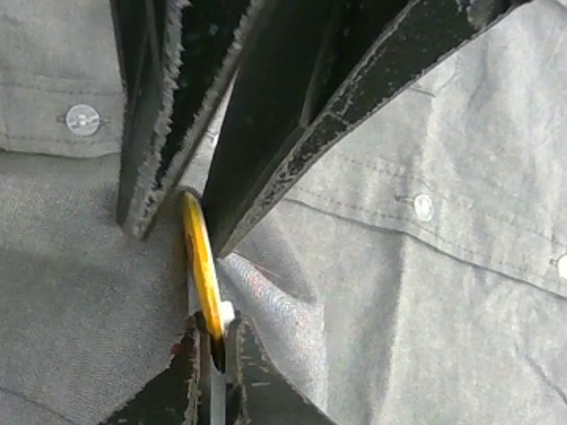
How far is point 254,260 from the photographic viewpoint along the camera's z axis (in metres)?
0.176

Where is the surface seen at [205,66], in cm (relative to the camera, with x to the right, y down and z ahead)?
(-1.2, -2.2, 9.4)

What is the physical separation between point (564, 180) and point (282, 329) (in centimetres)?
20.0

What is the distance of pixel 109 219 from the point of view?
0.511ft

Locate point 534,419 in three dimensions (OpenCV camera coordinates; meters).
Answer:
(0.110, 0.091, 0.274)

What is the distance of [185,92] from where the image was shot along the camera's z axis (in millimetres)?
98

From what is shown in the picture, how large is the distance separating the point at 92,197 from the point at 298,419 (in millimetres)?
95

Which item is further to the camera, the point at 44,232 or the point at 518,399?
the point at 518,399

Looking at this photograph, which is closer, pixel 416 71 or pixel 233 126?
pixel 416 71

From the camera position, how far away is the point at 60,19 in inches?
8.82

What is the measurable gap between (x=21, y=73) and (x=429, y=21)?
0.553 ft

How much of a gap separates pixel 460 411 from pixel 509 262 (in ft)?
0.231

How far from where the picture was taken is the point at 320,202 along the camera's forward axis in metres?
0.251

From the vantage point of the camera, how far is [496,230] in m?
0.283

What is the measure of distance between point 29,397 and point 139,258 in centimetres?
5.2

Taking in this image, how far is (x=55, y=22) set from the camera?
8.77 inches

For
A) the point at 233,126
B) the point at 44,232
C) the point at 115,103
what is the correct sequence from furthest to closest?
the point at 115,103 > the point at 44,232 > the point at 233,126

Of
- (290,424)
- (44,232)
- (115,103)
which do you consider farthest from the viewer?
(115,103)

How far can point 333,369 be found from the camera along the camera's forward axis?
0.791 ft

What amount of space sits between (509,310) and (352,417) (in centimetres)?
9.1

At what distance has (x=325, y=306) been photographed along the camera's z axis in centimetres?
24.5

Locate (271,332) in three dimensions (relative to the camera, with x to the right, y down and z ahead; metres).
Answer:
(-0.003, 0.032, 0.164)

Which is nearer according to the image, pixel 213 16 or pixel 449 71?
pixel 213 16
